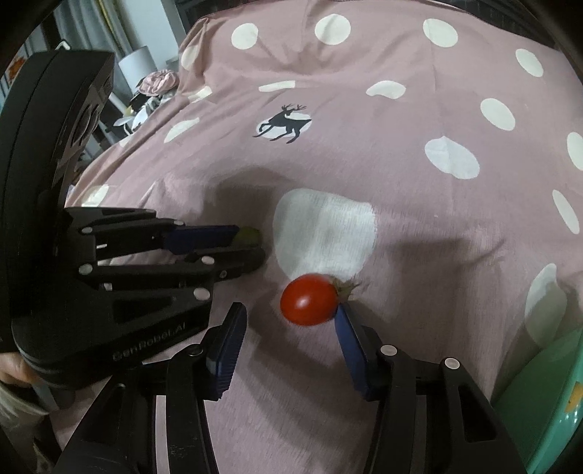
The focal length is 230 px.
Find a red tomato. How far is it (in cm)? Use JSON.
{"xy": [308, 302], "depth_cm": 10.8}
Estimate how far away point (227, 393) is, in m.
0.108
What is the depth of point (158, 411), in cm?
10.1
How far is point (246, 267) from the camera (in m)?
0.138
